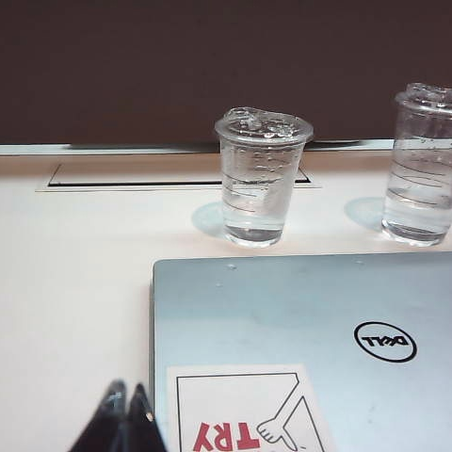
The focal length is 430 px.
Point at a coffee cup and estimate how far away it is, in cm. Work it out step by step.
Pixel: (261, 179)
Edges: (229, 239), (269, 112)
Apparent span = √((269 - 229)² + (239 - 112)²) = 133 px
Real span ≈ 14.0 cm
Depth = focal length · real span / apparent span = 430 · 14.0 / 133 = 45.3 cm
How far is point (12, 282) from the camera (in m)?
0.403
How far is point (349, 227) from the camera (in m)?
0.492
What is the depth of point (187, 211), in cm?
53.3
